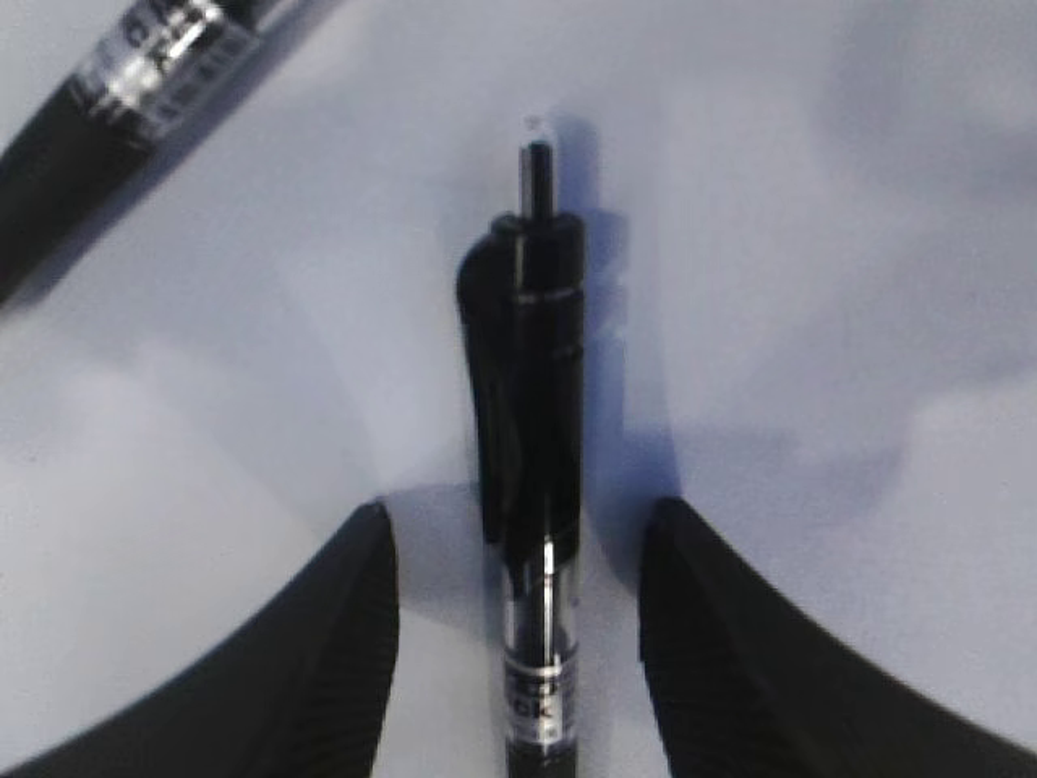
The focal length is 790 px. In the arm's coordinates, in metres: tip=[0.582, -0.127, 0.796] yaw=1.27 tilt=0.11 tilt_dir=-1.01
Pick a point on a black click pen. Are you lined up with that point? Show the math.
Black click pen: at (527, 487)
Going straight down, the gripper lands at: (514, 525)
Offset right in the picture ≈ 0.002 m
Offset up in the picture ≈ 0.015 m
Picture right, in the arm's axes = (cos(yaw), sin(yaw)) = (cos(1.27), sin(1.27)) = (0.296, 0.955)
Picture up, in the arm's axes = (-sin(yaw), cos(yaw)) = (-0.955, 0.296)
Move = offset right · picture right + offset up · picture up = 0.002 · (0.296, 0.955) + 0.015 · (-0.955, 0.296) = (-0.014, 0.006) m
Target = tip + move = (0.582, -0.127) + (-0.014, 0.006) = (0.568, -0.121) m
Length of the move = √((-0.014)² + 0.006²) = 0.015 m
Lined up (within 0.02 m)? 0.015 < 0.02, so yes
